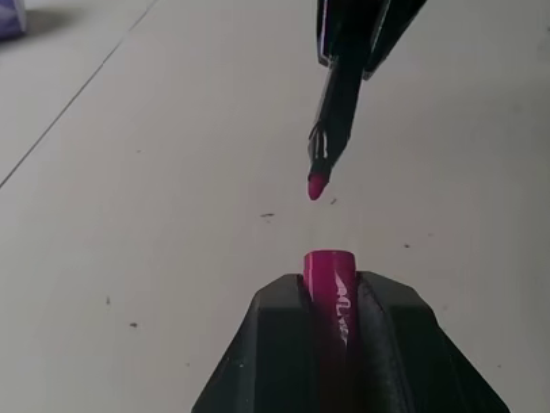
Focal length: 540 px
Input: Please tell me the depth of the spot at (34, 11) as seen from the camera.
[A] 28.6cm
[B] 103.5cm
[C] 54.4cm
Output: C
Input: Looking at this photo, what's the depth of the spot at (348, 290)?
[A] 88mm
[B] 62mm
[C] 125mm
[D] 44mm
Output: A
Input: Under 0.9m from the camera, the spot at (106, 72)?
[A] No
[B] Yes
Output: B
